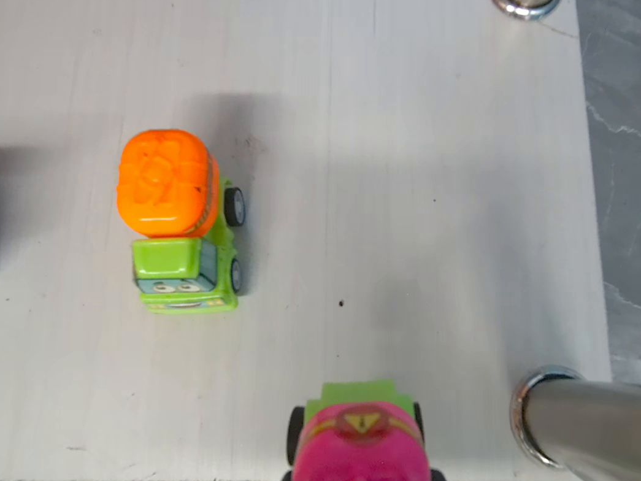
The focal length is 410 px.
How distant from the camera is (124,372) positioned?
149 millimetres

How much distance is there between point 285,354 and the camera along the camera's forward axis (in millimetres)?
144

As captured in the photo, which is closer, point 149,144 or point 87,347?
point 149,144

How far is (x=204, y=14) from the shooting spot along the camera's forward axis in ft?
0.58

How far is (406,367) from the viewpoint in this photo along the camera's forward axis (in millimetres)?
139

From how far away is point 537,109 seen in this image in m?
0.15

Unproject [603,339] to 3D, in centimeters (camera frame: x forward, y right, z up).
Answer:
(13.4, 10.0, -3.3)

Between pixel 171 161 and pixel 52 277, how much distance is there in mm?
71

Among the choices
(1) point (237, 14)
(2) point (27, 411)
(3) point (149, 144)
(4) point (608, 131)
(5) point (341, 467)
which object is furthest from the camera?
(4) point (608, 131)

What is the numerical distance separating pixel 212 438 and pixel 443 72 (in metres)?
0.15

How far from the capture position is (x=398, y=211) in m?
0.15

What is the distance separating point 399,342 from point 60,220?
0.426 ft

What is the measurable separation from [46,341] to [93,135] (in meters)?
0.07

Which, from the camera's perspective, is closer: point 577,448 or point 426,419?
point 577,448

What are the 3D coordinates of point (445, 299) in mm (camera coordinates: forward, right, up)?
(142, 45, -20)

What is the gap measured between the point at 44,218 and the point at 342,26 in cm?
13.2

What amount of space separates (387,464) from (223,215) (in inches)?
3.72

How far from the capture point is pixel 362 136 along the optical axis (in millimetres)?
159

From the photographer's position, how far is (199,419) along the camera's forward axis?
0.468 feet

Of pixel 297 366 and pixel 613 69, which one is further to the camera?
pixel 613 69

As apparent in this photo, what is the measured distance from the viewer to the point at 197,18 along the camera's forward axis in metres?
0.18

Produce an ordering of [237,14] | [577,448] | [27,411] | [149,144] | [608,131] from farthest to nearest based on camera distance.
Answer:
1. [608,131]
2. [237,14]
3. [27,411]
4. [149,144]
5. [577,448]

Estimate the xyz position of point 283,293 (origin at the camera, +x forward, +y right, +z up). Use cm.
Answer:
(14.9, -1.2, -1.8)
